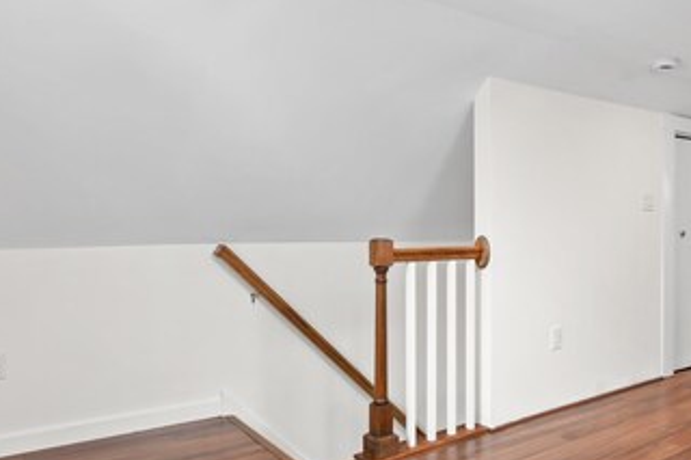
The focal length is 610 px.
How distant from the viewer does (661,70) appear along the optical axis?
319 centimetres

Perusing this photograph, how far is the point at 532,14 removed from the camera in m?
2.54

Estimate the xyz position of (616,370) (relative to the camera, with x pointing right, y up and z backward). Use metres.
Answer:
(1.68, -0.87, -3.49)

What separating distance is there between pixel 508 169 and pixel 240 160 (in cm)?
129

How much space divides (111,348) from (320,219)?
1.21 meters

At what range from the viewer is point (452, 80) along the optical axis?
2.90m

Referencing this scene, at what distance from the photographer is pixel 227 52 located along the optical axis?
249 centimetres

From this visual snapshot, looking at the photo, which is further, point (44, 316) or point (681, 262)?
point (681, 262)

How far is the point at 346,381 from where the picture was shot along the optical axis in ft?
13.3

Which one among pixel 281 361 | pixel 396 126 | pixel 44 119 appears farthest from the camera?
pixel 281 361

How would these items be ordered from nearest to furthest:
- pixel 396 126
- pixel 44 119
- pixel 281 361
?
pixel 44 119
pixel 396 126
pixel 281 361

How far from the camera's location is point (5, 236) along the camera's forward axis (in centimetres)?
307

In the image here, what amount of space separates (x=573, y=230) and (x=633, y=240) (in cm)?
62

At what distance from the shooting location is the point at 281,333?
3779mm

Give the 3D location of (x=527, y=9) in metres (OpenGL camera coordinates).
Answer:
(0.79, 0.95, -2.50)

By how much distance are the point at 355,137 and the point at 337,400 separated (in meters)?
1.87

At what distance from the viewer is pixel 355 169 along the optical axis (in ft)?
10.5

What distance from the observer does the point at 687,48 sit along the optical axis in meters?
2.88

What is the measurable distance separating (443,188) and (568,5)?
4.52 ft

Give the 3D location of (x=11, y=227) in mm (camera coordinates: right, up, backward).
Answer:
(-1400, 10, -3033)

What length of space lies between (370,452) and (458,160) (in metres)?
1.63

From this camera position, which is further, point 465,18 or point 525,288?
point 525,288

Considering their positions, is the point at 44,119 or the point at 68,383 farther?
the point at 68,383
